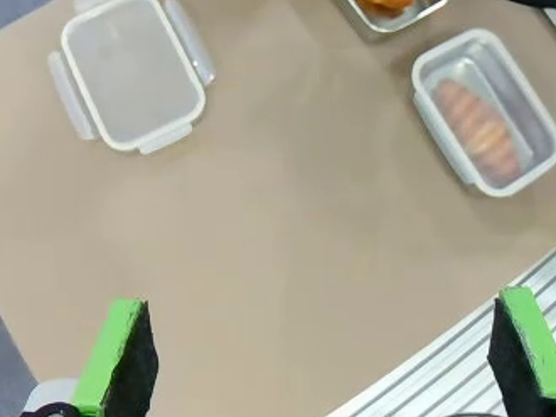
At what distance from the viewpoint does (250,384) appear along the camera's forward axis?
0.656 metres

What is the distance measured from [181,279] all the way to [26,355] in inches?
7.96

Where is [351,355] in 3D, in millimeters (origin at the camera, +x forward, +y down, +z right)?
(669, 166, 80)

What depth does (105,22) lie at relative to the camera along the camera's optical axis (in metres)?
0.709

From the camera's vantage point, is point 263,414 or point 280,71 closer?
point 263,414

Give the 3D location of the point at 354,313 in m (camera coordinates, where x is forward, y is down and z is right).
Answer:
(0.678, 0.119, 0.085)

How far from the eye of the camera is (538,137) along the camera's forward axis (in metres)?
0.698

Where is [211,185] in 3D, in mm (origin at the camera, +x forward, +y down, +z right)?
(690, -25, -76)

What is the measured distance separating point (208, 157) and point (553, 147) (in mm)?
410

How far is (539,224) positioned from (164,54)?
0.507m

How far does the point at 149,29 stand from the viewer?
28.03 inches

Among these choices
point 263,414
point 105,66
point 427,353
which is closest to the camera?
point 263,414

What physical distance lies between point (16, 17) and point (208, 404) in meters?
1.437

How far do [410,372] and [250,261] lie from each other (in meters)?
0.299

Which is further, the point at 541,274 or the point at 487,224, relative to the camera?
the point at 541,274

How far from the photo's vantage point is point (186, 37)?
2.338ft

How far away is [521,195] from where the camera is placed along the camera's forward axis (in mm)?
720

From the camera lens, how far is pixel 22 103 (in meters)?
0.689

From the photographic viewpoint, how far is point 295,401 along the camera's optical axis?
2.150 feet

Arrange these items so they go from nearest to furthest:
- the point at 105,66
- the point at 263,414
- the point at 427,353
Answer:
the point at 263,414, the point at 105,66, the point at 427,353

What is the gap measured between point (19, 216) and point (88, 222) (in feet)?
0.279

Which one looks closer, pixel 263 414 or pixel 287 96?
pixel 263 414

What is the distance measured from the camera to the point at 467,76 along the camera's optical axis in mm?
739
